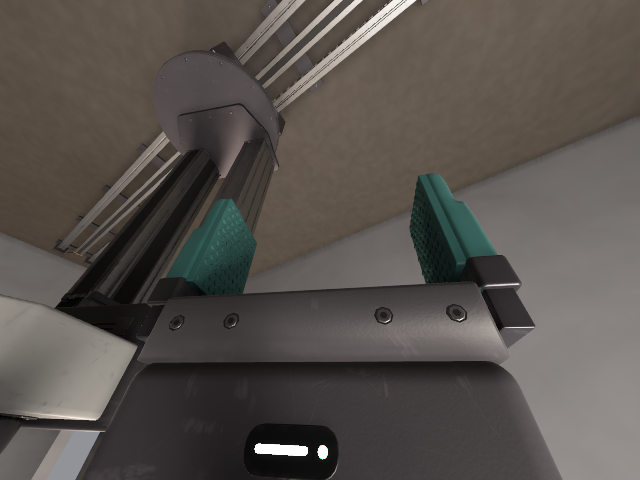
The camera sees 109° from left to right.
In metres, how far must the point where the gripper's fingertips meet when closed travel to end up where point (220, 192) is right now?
0.61

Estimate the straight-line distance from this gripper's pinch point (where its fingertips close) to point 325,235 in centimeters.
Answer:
148.5

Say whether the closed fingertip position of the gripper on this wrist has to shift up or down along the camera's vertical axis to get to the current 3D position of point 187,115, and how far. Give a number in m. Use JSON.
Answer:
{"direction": "up", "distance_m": 0.420}

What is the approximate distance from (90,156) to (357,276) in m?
1.59

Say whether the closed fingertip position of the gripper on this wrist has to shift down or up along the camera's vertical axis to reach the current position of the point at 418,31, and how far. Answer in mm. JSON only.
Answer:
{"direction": "up", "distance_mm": 717}

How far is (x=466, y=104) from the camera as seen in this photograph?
3.199ft

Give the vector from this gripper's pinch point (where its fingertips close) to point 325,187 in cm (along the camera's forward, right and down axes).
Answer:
(118.4, 2.9, -28.4)

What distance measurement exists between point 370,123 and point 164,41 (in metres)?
0.85

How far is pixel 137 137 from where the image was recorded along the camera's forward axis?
113.6 centimetres

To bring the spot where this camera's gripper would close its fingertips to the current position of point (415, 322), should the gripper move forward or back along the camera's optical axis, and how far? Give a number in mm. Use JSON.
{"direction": "back", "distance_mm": 73}

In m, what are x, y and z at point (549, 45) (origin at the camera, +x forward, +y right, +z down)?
(0.825, 0.820, -0.695)

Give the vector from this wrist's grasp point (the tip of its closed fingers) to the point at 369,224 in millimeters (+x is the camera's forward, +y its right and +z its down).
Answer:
(1389, 323, -88)

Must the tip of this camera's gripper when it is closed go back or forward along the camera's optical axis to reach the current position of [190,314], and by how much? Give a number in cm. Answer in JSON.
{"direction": "back", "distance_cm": 5.9}

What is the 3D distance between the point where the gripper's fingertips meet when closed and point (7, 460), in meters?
0.63

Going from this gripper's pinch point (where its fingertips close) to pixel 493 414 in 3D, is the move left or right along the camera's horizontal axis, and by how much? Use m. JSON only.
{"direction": "right", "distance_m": 0.030}

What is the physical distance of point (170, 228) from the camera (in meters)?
0.69

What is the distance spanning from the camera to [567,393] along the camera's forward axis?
2.205 ft

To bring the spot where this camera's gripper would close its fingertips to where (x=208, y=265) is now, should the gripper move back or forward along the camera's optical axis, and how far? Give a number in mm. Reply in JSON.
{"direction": "back", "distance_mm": 31}

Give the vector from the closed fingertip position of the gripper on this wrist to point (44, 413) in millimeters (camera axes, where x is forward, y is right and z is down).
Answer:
(109, -289, 195)

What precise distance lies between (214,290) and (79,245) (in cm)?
250.2
